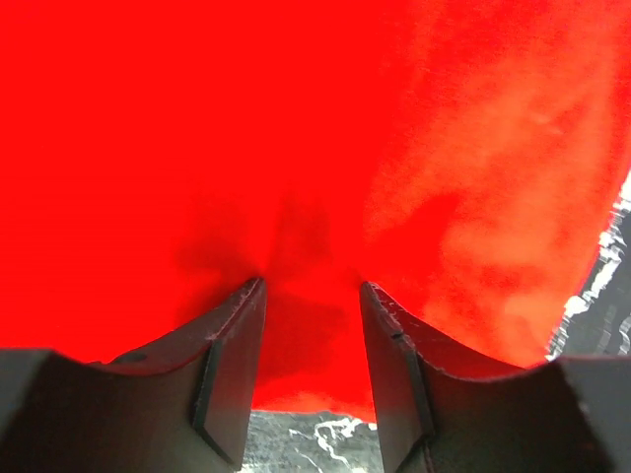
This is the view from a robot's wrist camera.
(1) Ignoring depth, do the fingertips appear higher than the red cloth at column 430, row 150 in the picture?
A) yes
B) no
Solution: B) no
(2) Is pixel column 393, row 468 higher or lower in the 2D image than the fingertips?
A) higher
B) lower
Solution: B) lower
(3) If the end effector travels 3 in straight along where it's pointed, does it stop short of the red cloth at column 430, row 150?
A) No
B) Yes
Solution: A) No
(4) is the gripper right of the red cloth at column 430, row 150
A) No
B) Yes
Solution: A) No
